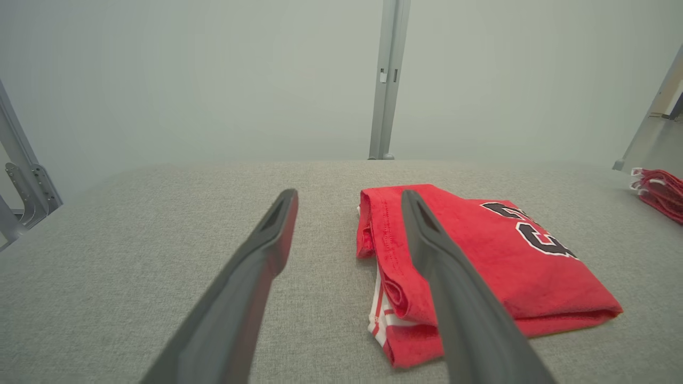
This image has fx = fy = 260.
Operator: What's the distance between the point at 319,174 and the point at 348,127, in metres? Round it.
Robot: 0.39 metres
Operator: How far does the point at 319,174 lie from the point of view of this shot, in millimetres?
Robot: 427 millimetres
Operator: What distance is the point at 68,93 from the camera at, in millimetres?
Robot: 638 millimetres
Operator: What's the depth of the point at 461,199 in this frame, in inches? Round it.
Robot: 11 inches
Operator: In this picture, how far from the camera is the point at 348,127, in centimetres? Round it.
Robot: 79 centimetres
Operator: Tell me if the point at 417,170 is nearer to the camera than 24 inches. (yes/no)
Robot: yes
